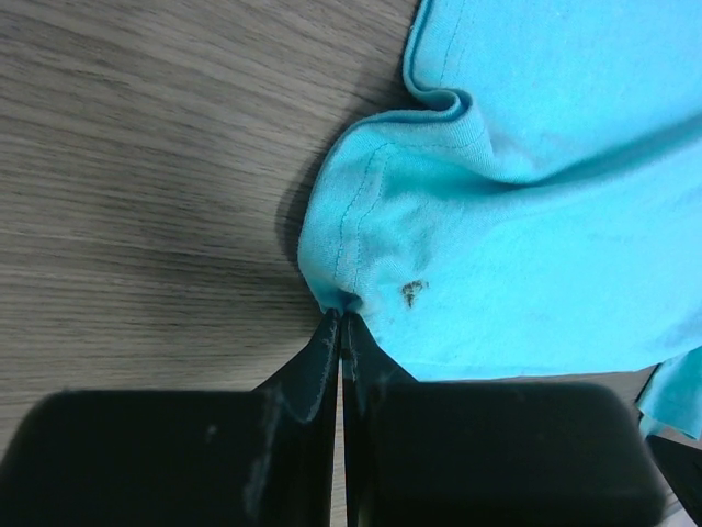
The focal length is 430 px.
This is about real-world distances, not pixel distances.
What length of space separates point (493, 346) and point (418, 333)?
0.055 metres

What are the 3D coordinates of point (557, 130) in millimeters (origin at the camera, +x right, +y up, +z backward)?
(83, 55, -173)

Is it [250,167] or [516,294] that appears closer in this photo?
[250,167]

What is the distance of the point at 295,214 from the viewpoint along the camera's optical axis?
0.130m

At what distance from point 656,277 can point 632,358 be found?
6.7cm

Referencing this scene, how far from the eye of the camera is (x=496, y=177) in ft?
0.525

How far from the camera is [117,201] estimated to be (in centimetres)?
10.4

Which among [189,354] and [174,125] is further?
[189,354]

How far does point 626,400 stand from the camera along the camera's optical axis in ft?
1.144

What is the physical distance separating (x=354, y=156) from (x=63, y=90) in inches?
2.93

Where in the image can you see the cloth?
[439, 209]

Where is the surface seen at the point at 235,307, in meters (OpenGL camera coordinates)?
(-0.036, -0.013, -0.131)

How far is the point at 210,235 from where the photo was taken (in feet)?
0.390

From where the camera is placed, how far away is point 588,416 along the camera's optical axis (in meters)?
0.033

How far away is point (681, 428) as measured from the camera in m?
0.369

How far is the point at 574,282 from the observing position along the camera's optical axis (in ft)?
0.740

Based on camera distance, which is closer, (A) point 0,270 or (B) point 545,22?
(A) point 0,270

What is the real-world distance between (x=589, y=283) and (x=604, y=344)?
65 millimetres
